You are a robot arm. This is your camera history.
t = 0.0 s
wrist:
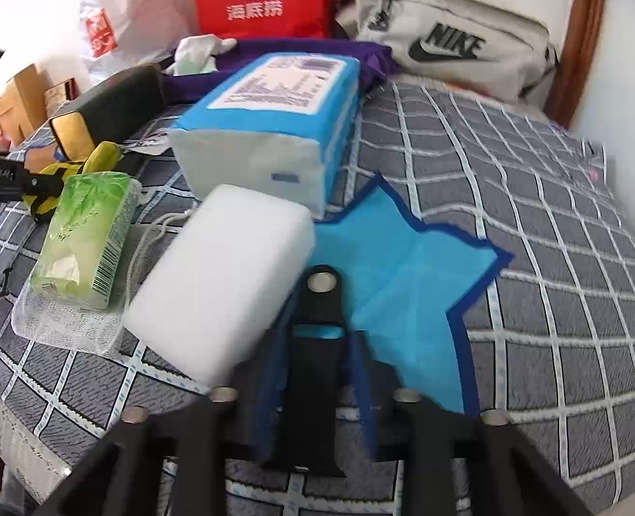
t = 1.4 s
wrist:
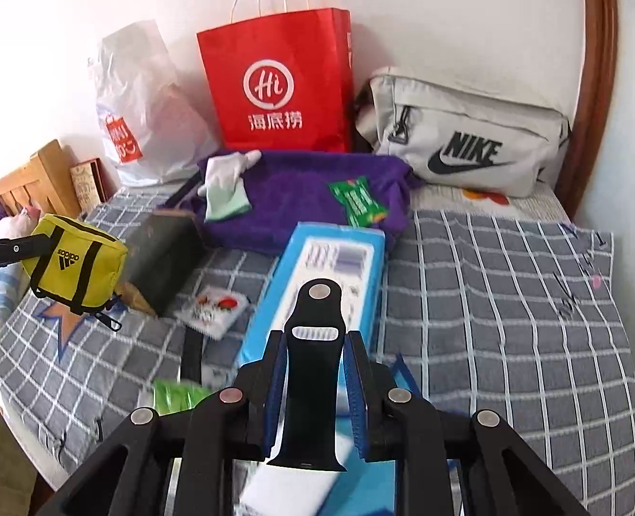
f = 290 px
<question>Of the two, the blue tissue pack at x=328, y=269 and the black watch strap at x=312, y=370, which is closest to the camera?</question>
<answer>The black watch strap is closest.</answer>
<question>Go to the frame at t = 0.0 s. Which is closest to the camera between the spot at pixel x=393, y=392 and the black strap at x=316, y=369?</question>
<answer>The spot at pixel x=393, y=392.</answer>
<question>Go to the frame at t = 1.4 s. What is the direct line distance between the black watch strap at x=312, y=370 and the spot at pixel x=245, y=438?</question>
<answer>Estimated: 48 millimeters.</answer>
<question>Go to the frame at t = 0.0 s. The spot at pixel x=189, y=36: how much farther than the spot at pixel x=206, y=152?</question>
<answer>I'd say 249 millimeters.</answer>
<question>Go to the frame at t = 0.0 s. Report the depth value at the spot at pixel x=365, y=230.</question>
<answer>Its depth is about 159 millimeters.</answer>
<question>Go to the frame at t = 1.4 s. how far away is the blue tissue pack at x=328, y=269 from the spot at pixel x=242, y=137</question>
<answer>Around 357 millimeters, point to point.</answer>
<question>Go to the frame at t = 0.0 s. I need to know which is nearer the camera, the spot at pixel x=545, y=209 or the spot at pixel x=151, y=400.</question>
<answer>Should be the spot at pixel x=151, y=400.</answer>
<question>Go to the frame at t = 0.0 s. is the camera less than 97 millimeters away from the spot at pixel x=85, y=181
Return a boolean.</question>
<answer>false</answer>
